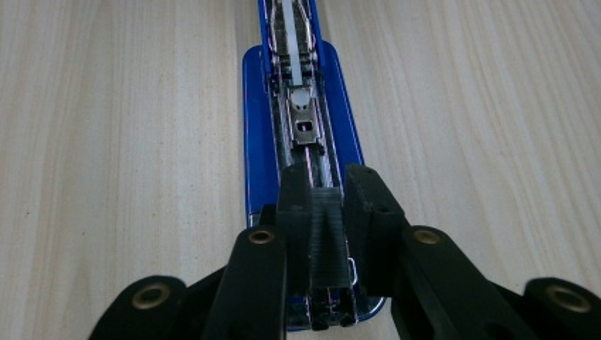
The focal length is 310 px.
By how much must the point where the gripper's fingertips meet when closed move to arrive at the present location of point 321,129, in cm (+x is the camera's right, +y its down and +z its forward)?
(0.0, -2.3, 1.3)

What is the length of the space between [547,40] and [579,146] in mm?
63

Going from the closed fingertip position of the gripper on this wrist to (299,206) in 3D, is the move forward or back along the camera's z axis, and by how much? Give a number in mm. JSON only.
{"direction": "back", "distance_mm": 34}

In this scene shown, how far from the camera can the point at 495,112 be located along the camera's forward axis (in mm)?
160

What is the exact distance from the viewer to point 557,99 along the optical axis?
16.3 centimetres

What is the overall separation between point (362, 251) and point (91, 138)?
14.3 cm

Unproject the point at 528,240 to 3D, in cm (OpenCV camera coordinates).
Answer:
(10.7, 3.3, 14.4)

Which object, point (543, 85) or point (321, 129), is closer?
point (321, 129)

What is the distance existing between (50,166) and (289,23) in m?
0.13

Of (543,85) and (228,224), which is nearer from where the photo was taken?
(228,224)

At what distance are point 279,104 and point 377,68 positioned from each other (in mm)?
66

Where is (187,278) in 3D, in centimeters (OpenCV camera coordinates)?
(-5.0, 4.8, 13.6)

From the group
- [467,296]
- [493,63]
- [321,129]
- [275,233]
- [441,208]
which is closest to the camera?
[467,296]

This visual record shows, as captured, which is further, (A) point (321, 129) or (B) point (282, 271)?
(A) point (321, 129)

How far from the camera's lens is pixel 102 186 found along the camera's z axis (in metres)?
0.14

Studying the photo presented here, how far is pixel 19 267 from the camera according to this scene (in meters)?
0.14

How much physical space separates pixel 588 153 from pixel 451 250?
14.6cm

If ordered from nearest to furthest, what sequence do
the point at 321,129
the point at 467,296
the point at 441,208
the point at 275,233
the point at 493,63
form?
the point at 467,296 → the point at 275,233 → the point at 321,129 → the point at 441,208 → the point at 493,63

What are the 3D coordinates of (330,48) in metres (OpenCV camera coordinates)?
(0.016, -0.061, 0.156)

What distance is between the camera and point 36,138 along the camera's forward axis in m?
0.15

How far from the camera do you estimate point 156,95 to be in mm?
157

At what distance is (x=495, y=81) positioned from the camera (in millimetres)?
165

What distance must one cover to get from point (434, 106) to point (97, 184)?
171 millimetres

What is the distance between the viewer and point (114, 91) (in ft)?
0.52

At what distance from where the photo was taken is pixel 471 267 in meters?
0.06

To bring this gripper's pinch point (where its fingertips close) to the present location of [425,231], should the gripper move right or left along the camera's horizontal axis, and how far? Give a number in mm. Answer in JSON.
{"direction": "right", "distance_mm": 22}

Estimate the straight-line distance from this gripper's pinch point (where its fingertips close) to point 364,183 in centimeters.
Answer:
2.6
